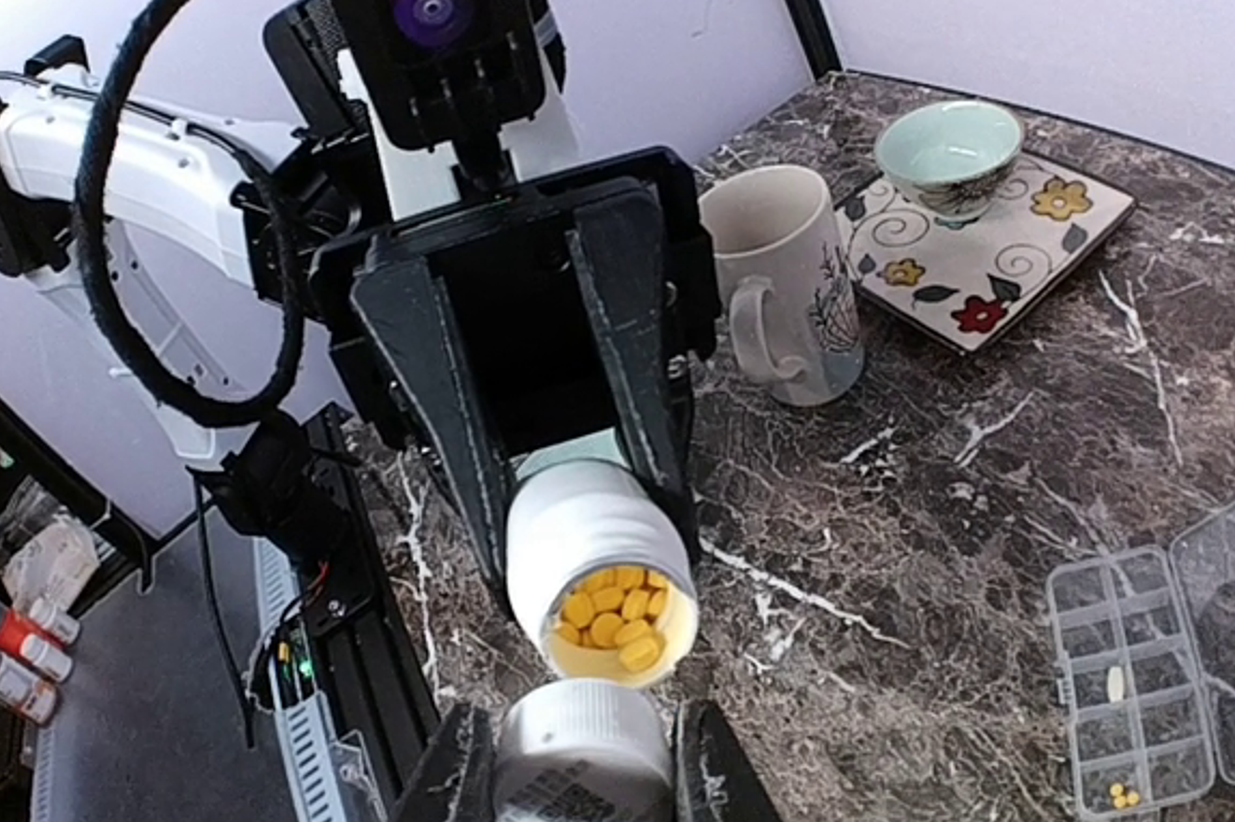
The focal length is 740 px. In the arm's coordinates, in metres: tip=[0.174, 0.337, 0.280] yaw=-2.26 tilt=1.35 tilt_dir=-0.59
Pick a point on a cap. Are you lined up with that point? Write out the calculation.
Cap: pixel (584, 758)
Going straight down, the gripper lands at: (583, 735)
Gap right in the picture ≈ 0.003 m
Gap up in the picture ≈ -0.005 m
Picture right, in the arm's axes = (cos(yaw), sin(yaw)) = (cos(-2.26), sin(-2.26)) = (-0.636, -0.772)
Picture up, in the arm's axes = (-sin(yaw), cos(yaw)) = (0.772, -0.636)
Move = gap right * picture right + gap up * picture up = 0.003 * (-0.636, -0.772) + (-0.005) * (0.772, -0.636) = (-0.006, 0.001) m
Goal = tip + move = (0.174, 0.337) + (-0.006, 0.001) = (0.168, 0.338) m
Length of the move = sqrt((-0.006)^2 + 0.001^2) = 0.006 m
Lined up (within 0.02 m)? 0.006 < 0.02, so yes
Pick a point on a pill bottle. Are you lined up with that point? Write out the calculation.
Pill bottle: pixel (584, 519)
Going straight down, the gripper lands at: (583, 735)
Gap right in the picture ≈ 0.006 m
Gap up in the picture ≈ 0.027 m
Picture right, in the arm's axes = (cos(yaw), sin(yaw)) = (cos(-2.26), sin(-2.26)) = (-0.636, -0.772)
Picture up, in the arm's axes = (-sin(yaw), cos(yaw)) = (0.772, -0.636)
Move = gap right * picture right + gap up * picture up = 0.006 * (-0.636, -0.772) + 0.027 * (0.772, -0.636) = (0.017, -0.022) m
Goal = tip + move = (0.174, 0.337) + (0.017, -0.022) = (0.191, 0.315) m
Length of the move = sqrt(0.017^2 + (-0.022)^2) = 0.028 m
Lined up (within 0.02 m)? 0.028 >= 0.02, so no
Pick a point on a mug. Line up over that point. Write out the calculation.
Mug: pixel (784, 332)
Going straight down, the gripper lands at: (583, 735)
Gap right in the picture ≈ 0.040 m
Gap up in the picture ≈ 0.299 m
Picture right, in the arm's axes = (cos(yaw), sin(yaw)) = (cos(-2.26), sin(-2.26)) = (-0.636, -0.772)
Picture up, in the arm's axes = (-sin(yaw), cos(yaw)) = (0.772, -0.636)
Move = gap right * picture right + gap up * picture up = 0.040 * (-0.636, -0.772) + 0.299 * (0.772, -0.636) = (0.205, -0.221) m
Goal = tip + move = (0.174, 0.337) + (0.205, -0.221) = (0.379, 0.116) m
Length of the move = sqrt(0.205^2 + (-0.221)^2) = 0.301 m
Lined up already (within 0.02 m)? 0.301 >= 0.02, so no
